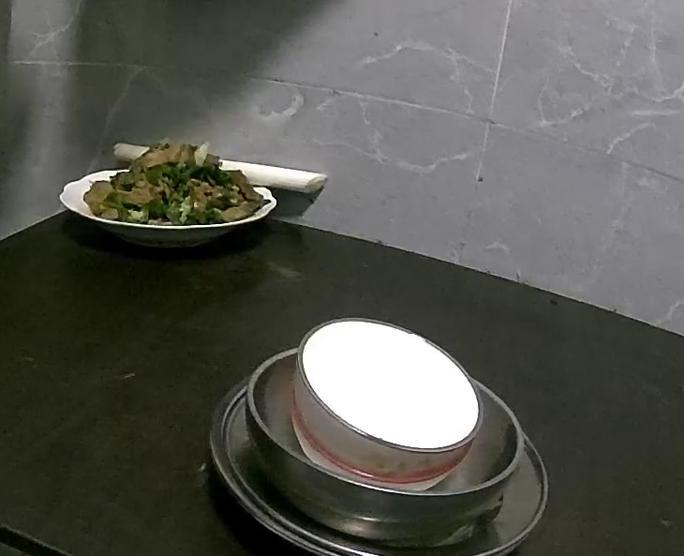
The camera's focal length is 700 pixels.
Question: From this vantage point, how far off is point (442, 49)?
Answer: 62 centimeters.

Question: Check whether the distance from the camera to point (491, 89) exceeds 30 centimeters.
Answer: Yes.

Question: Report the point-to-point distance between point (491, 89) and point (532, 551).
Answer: 43 centimeters.

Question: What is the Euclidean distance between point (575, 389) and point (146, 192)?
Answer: 37 centimeters.

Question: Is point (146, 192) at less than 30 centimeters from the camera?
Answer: No.

